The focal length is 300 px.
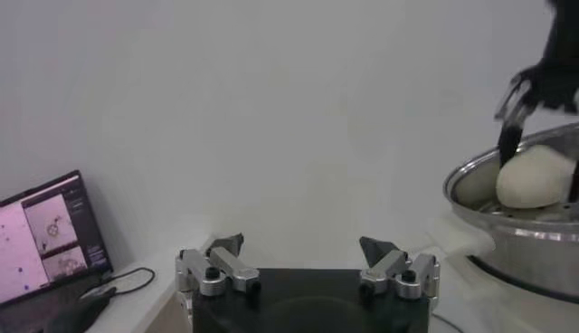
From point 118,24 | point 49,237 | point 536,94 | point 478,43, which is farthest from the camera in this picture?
point 49,237

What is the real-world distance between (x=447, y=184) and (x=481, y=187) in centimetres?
8.2

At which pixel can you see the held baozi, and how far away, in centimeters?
(536,177), 40.7 centimeters

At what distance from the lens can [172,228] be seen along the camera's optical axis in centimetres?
74.3

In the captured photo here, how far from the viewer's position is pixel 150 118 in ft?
2.34

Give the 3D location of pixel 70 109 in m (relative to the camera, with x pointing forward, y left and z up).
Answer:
(0.738, 0.548, 0.155)

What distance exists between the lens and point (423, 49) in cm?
61.2

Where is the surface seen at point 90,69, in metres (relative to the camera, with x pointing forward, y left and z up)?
(0.716, 0.481, 0.247)

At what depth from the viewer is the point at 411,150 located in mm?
642

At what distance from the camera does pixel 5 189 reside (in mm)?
796

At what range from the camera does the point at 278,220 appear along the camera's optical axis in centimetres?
70.0

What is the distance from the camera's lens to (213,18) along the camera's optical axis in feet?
2.17

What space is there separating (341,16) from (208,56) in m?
0.30

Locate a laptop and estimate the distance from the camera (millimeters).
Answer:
[44,235], 756 millimeters

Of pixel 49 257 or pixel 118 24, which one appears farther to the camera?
pixel 49 257

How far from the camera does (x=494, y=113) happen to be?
61.3 centimetres

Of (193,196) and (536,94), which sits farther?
(193,196)

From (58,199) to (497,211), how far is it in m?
0.94

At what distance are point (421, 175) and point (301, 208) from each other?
0.893 feet
